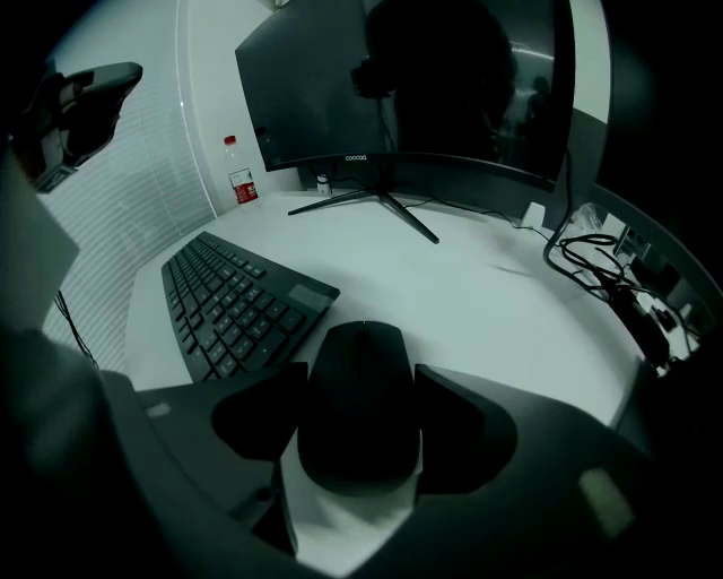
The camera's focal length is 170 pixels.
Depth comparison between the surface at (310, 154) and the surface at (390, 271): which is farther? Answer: surface at (310, 154)
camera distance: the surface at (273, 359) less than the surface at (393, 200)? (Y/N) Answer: Y.
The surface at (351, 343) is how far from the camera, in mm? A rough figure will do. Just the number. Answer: 117
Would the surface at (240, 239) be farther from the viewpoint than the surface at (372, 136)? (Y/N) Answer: Y.
